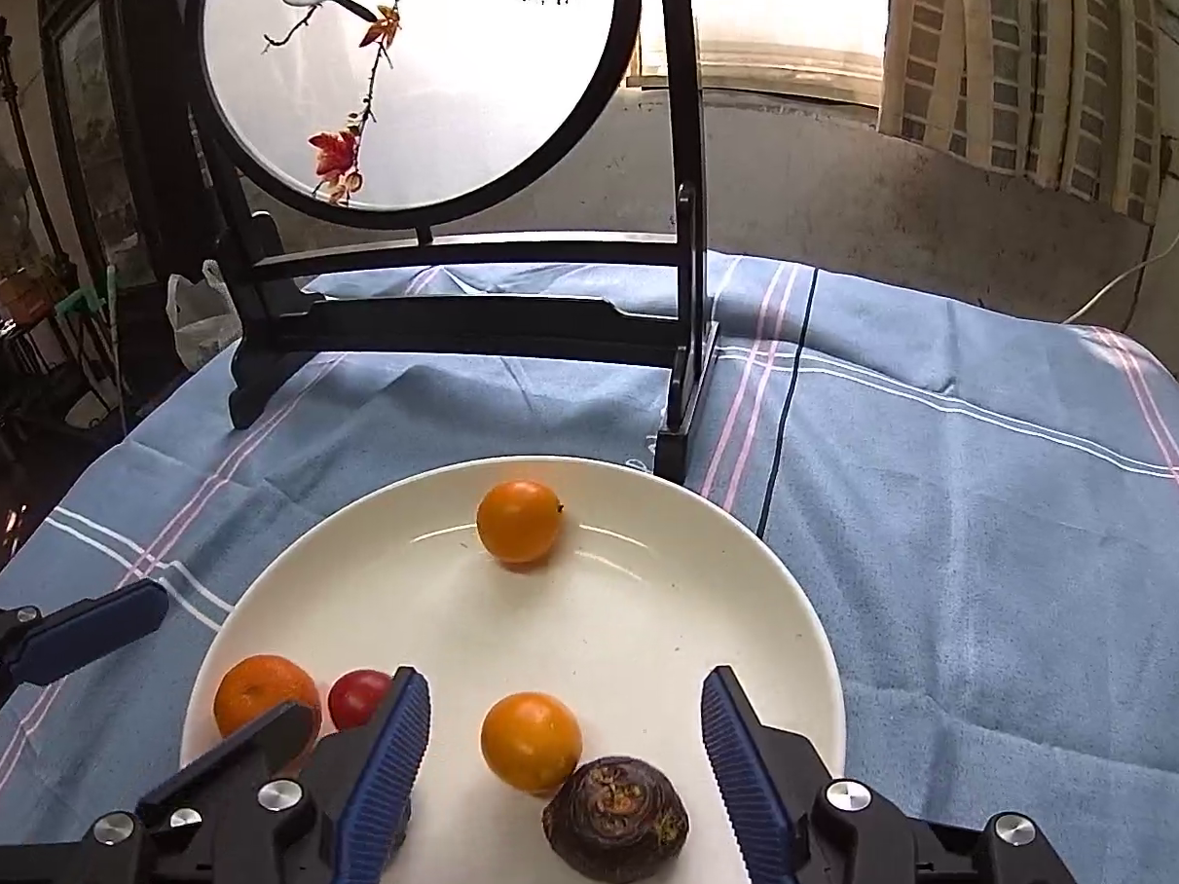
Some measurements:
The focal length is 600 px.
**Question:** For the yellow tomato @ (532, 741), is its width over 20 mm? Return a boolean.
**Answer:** True

